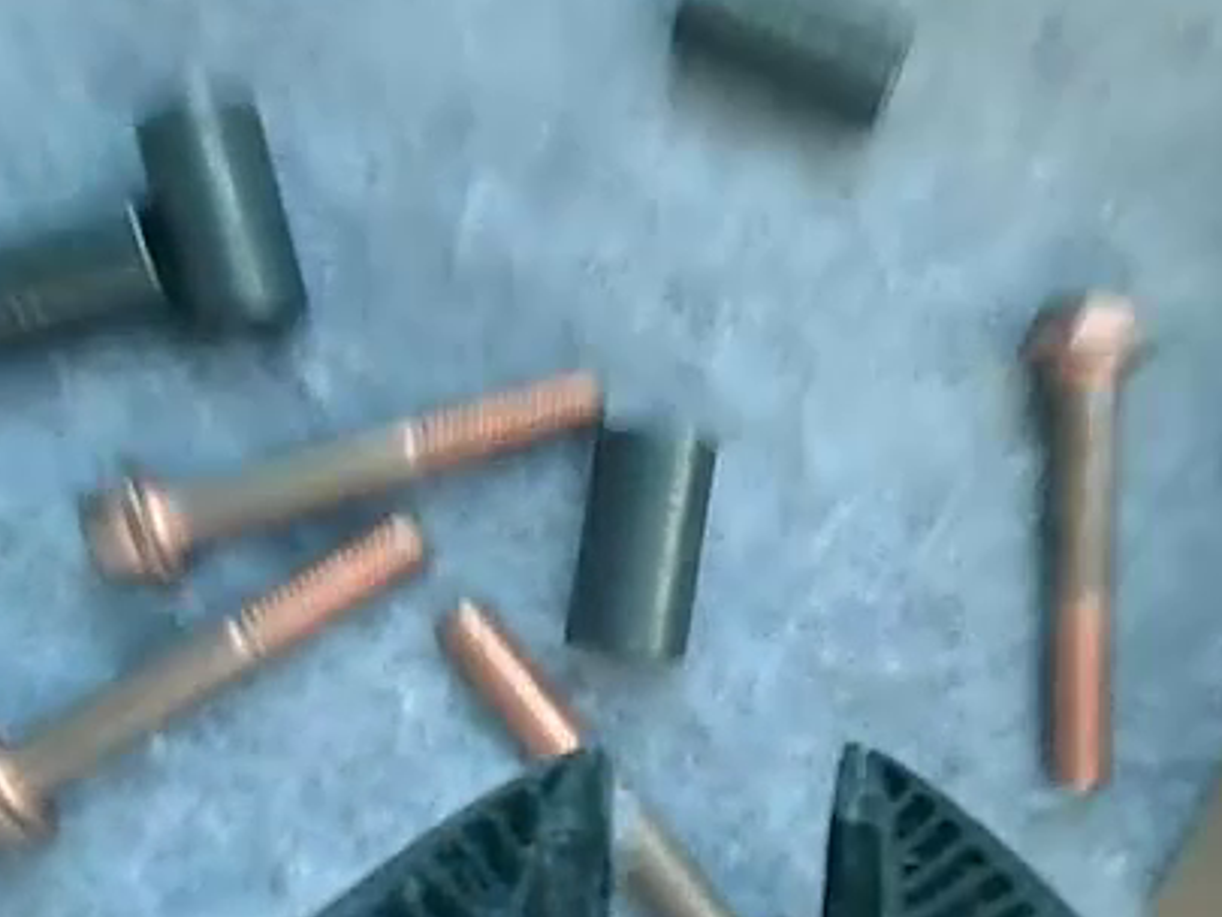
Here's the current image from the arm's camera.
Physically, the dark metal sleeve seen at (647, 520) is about 3.3 centimetres in length.
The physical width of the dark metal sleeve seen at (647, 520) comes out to 1.7 centimetres.
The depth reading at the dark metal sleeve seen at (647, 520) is 19.4 centimetres.
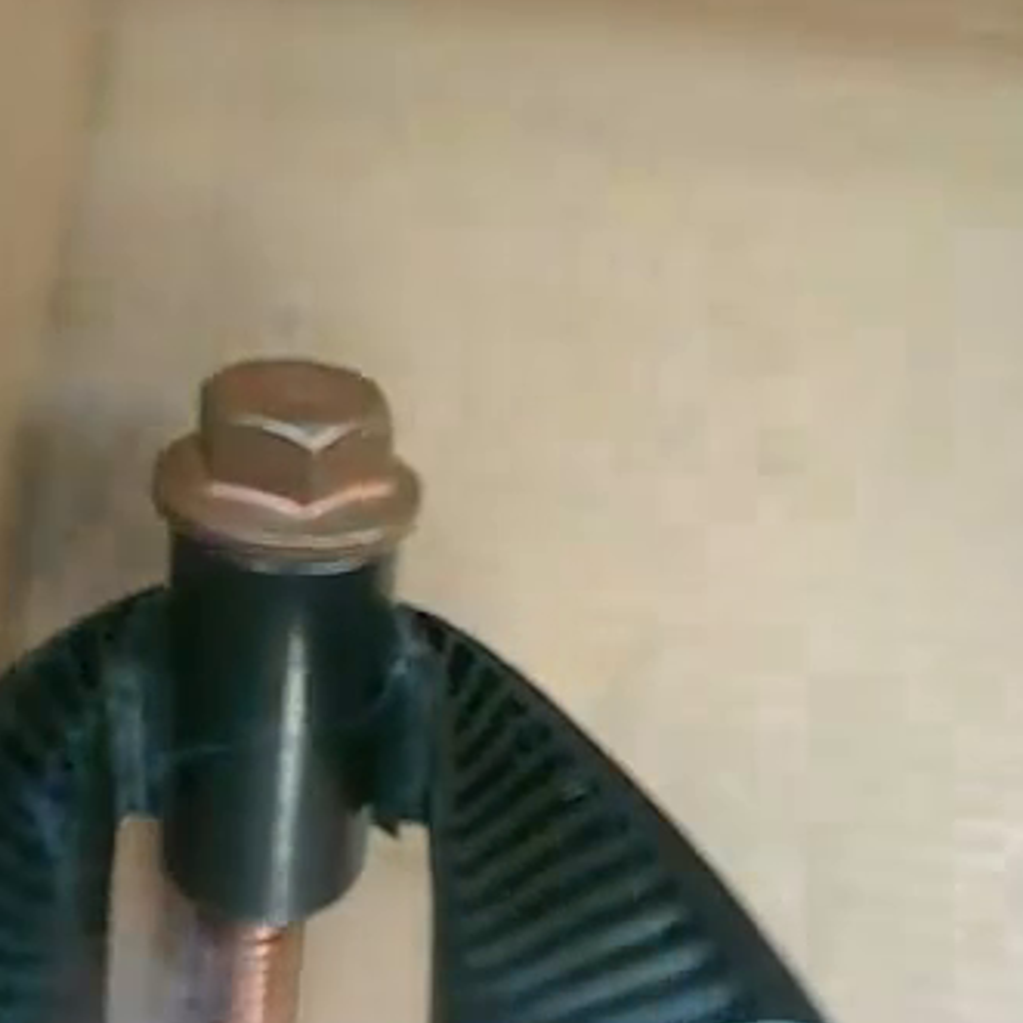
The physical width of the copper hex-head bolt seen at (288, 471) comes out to 1.8 centimetres.
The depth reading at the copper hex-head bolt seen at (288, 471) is 10.3 centimetres.
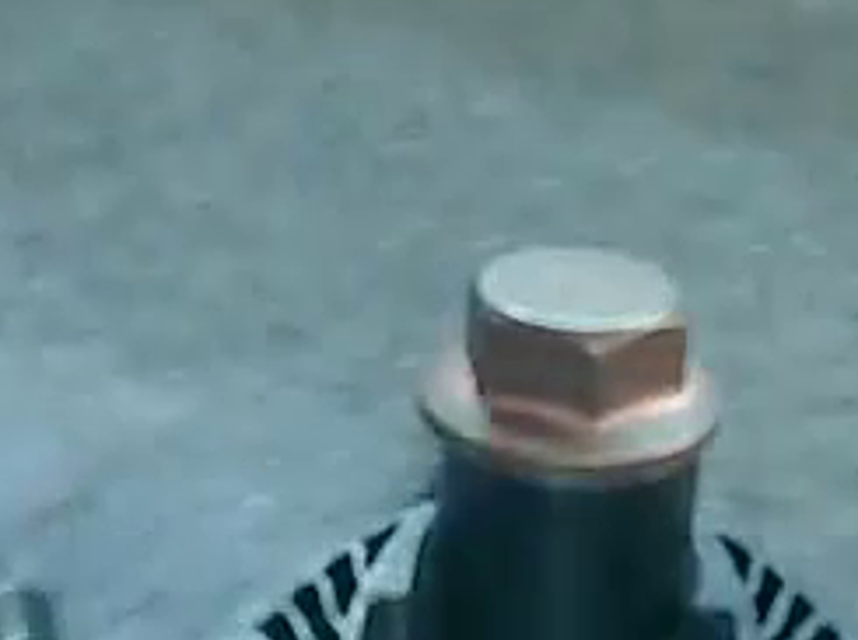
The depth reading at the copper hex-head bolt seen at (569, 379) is 10.3 centimetres.
